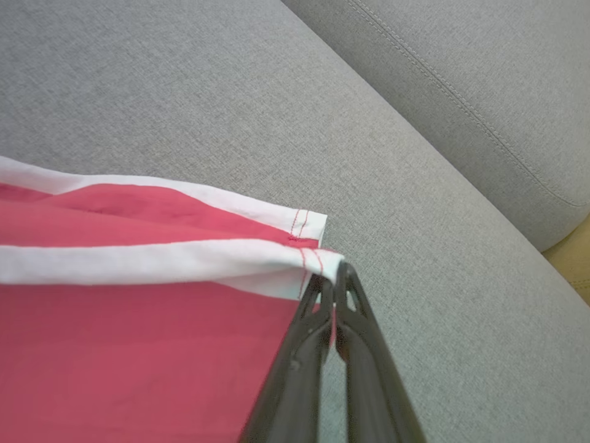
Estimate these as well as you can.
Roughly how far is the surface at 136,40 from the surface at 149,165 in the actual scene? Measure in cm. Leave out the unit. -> 10
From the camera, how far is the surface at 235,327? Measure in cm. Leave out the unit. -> 16
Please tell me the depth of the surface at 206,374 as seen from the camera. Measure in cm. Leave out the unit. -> 15
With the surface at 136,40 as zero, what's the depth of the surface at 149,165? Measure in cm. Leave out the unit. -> -3
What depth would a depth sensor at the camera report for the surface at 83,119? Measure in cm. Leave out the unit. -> 21
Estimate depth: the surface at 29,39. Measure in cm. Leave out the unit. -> 22
